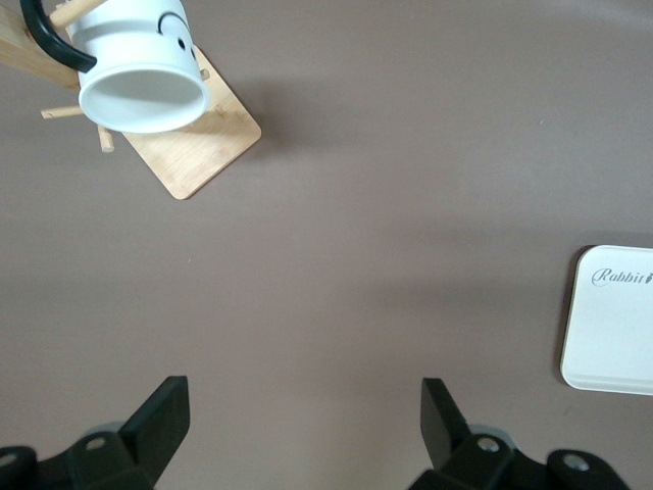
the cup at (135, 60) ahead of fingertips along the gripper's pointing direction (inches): 4.5
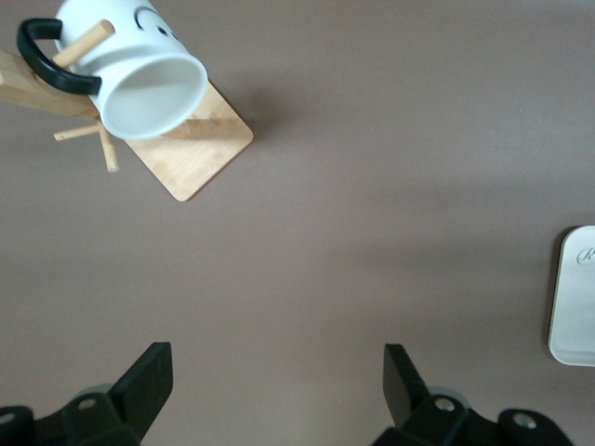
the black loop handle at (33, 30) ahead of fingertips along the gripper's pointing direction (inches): 3.5
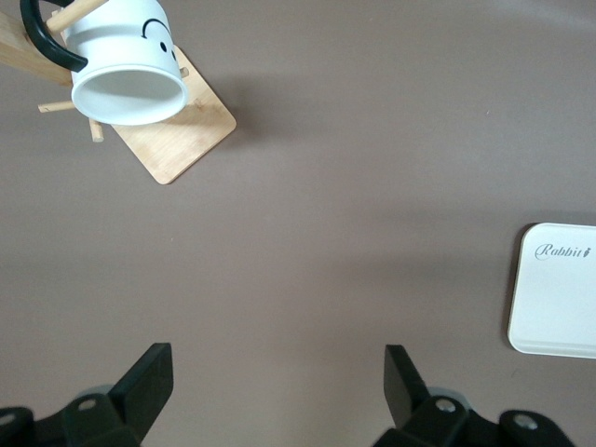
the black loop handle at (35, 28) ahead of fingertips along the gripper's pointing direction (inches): 4.0
